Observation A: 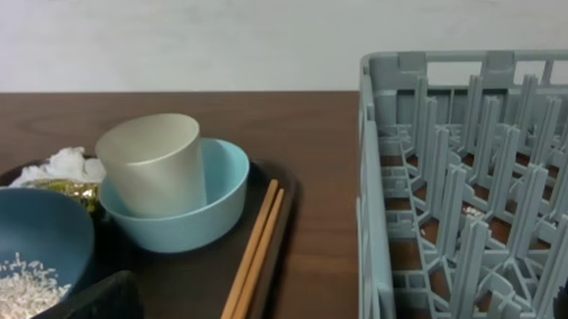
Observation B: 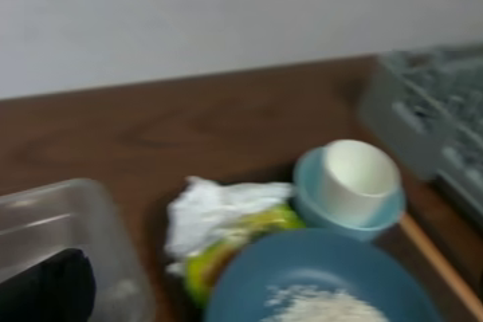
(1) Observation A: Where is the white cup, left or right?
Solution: Left.
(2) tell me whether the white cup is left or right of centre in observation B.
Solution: Right.
